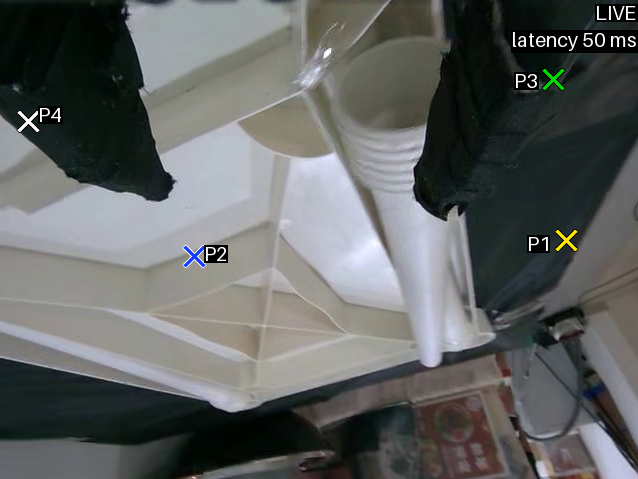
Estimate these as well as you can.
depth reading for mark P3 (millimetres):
56
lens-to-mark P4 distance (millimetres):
64
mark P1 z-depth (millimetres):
371
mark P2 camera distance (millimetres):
269
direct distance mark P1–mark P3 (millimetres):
374
